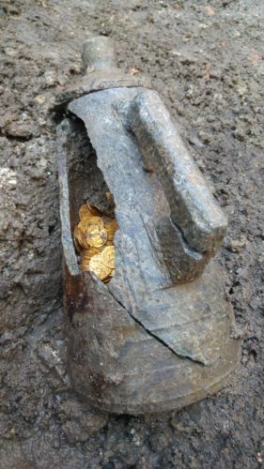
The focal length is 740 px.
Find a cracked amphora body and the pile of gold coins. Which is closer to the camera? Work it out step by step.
Cracked amphora body: pixel (153, 251), depth ≈ 52.9 cm
Pile of gold coins: pixel (96, 242), depth ≈ 59.2 cm
Comparison: 52.9 < 59.2
Closer to the camera: cracked amphora body
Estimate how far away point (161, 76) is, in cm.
69.7
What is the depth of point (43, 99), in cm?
64.7
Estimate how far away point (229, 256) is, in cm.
62.9
